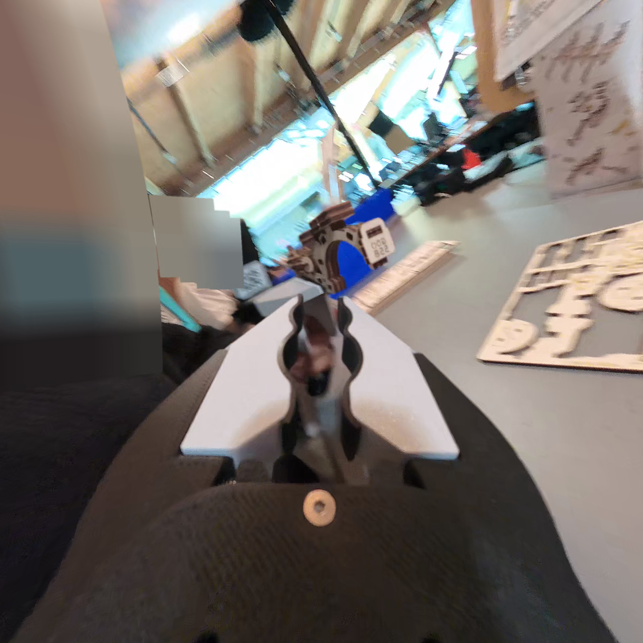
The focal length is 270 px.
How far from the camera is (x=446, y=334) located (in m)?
0.269

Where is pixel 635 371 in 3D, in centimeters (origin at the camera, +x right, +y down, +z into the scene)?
(16.7, 2.7, 14.3)

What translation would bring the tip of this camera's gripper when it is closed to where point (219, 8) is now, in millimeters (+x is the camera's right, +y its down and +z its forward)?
(-718, -2198, 1752)

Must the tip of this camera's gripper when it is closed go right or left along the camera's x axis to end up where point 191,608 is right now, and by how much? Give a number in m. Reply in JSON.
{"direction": "left", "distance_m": 0.019}

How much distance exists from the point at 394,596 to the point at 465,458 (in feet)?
0.108

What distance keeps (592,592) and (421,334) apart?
21.4 centimetres

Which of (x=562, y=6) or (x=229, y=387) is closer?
(x=229, y=387)

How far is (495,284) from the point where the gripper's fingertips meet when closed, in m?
0.227

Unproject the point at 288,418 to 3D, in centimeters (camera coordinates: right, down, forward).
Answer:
(-0.9, 2.6, 7.1)

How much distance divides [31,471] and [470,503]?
22.4 cm

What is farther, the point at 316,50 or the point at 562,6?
the point at 316,50

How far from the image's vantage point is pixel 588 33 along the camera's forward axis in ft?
0.850

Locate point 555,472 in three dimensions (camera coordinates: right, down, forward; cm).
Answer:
(11.4, 7.4, 13.1)

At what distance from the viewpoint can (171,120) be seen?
417.5 centimetres

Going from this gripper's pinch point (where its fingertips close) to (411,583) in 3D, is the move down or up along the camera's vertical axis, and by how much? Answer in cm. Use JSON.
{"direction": "down", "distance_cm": 5.5}

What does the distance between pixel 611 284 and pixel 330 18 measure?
6450 millimetres

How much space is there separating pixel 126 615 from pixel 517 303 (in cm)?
29.1

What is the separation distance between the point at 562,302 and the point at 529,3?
36.5 centimetres

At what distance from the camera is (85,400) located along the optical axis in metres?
0.208

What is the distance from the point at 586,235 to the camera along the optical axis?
24.9cm

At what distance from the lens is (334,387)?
32.1cm

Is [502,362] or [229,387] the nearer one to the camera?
[229,387]

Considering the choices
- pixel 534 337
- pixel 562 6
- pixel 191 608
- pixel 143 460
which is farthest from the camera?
pixel 562 6

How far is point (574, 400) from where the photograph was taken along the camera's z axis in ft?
0.496

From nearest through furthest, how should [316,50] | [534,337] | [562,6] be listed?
[534,337]
[562,6]
[316,50]

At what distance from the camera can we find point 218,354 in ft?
0.301

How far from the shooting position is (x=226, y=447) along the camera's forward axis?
64mm
